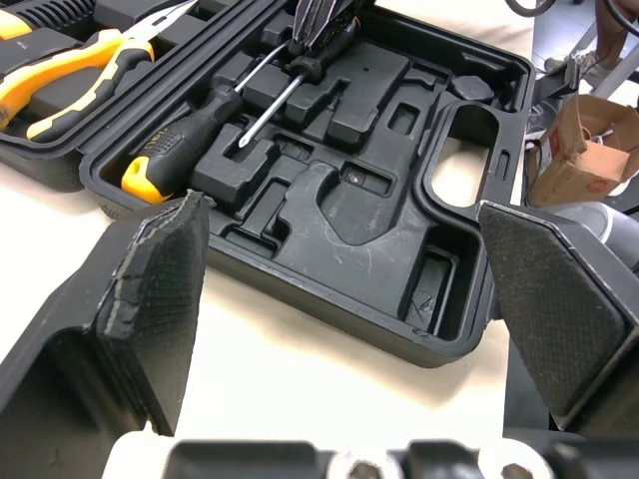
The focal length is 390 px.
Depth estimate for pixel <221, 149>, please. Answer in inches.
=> around 7.8 in
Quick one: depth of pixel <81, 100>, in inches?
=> around 7.8 in
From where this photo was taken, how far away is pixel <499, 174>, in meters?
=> around 0.204 m
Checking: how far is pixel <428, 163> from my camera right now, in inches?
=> around 8.1 in
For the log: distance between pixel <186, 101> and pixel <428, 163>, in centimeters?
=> around 13.7 cm
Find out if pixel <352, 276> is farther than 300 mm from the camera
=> no
